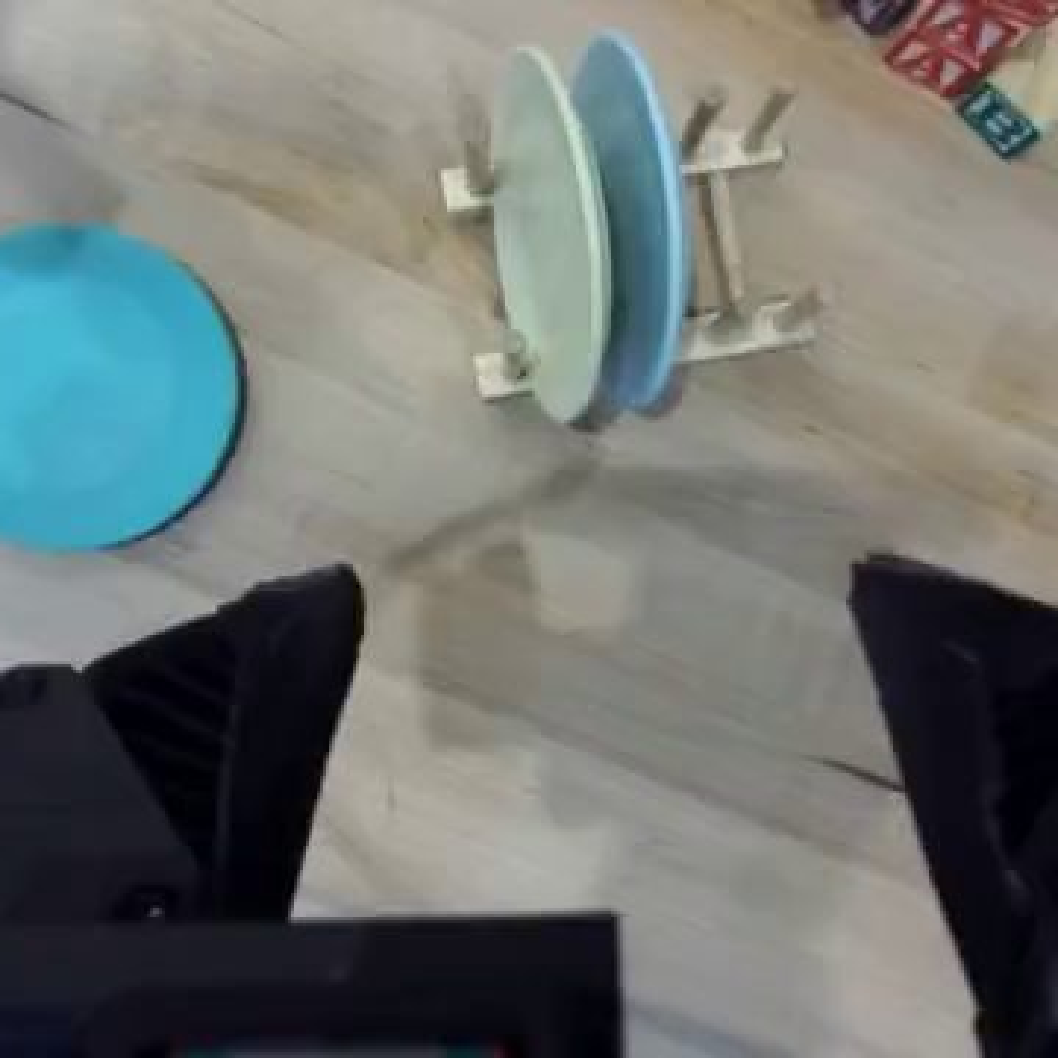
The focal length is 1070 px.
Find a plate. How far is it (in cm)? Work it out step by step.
Location: (69, 383)
Opposite edges: (70, 227), (70, 548)
Size in pixels = 548 − 227 = 321 px
Real size ≈ 11.4 cm
Distance = focal length × real size / size in pixels = 1070 × 11.4 / 321 = 38.0 cm
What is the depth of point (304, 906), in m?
0.396
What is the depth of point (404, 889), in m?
0.399
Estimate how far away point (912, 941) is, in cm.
42.0
